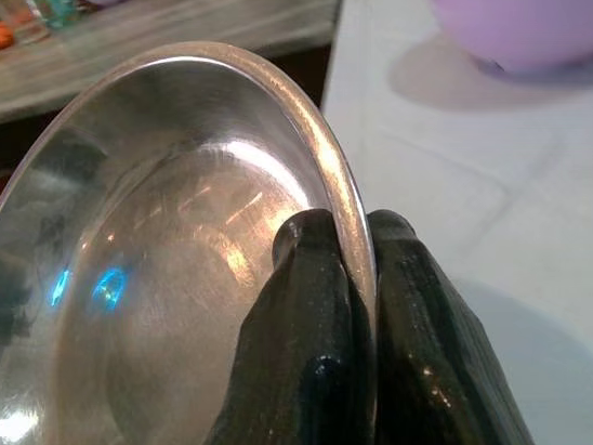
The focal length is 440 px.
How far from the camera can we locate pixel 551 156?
0.197 metres

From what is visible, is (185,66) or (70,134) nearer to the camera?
(185,66)

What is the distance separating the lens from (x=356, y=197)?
0.077m

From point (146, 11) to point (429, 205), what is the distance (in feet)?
2.440

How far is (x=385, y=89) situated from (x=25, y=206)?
0.227 metres

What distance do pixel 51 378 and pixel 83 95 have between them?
0.104 m

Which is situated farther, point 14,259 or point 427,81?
point 427,81

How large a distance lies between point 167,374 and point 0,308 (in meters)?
0.076

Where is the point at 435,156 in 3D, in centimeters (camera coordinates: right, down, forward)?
(7.2, -3.4, 22.3)

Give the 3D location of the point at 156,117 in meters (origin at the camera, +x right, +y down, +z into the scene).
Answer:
(-0.048, -0.036, 0.149)

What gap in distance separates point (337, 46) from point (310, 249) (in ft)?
1.170

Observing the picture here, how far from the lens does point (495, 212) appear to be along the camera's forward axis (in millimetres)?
181

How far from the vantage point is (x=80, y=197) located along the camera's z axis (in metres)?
0.169

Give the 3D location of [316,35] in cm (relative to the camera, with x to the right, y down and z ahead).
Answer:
(2.0, -18.4, 42.2)

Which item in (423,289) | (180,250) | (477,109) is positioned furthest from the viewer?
(477,109)

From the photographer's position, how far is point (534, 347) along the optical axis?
0.135 metres

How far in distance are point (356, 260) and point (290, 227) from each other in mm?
16

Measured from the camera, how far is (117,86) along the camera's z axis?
0.468 ft

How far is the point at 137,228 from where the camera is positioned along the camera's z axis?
166 millimetres

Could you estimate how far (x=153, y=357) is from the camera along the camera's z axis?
0.473ft

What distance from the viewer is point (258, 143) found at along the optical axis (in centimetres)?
13.3

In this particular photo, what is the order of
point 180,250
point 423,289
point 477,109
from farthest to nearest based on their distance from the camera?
point 477,109 > point 180,250 > point 423,289

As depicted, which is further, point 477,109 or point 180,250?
point 477,109
